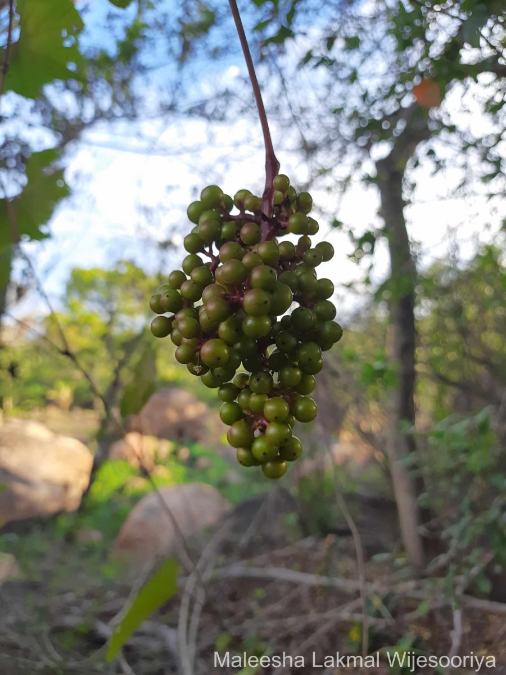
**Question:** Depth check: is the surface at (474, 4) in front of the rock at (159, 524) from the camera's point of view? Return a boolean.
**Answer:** true

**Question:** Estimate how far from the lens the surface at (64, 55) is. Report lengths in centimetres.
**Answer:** roughly 95.8cm

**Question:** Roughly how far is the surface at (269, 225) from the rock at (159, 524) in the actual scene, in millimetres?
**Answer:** roughly 2551mm

